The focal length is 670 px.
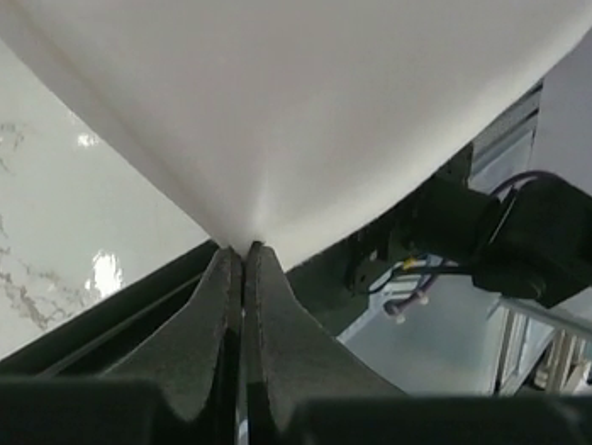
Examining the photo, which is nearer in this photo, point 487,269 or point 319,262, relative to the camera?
point 319,262

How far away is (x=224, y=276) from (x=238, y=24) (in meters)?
0.09

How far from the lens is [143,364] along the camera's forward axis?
0.08 meters

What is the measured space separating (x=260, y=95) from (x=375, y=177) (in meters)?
0.04

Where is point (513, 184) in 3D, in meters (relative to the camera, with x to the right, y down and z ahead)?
(0.170, -0.031, 0.533)

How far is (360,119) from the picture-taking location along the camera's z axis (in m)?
0.18

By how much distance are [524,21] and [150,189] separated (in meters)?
0.19

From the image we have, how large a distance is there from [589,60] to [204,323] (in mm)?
749

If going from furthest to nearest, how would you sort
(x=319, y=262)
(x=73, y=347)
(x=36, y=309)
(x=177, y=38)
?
(x=319, y=262) → (x=73, y=347) → (x=36, y=309) → (x=177, y=38)

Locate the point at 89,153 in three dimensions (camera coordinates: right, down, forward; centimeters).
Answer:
(-9.0, -3.0, 28.3)

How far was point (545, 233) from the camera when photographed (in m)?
0.48

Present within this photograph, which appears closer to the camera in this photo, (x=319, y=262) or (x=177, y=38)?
(x=177, y=38)

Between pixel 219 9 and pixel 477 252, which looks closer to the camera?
pixel 219 9

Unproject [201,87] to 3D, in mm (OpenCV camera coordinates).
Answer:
(-24, -34, 165)

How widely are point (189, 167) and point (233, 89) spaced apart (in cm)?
3.0

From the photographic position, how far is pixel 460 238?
20.74 inches

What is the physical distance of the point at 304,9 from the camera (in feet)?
0.63

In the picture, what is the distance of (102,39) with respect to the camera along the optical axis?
166mm

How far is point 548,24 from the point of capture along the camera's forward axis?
0.22 m

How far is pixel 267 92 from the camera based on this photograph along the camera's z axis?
0.17m

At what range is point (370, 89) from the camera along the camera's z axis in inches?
7.23

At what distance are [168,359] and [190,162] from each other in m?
0.07

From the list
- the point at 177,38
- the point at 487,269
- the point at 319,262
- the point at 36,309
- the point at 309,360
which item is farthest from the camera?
the point at 487,269
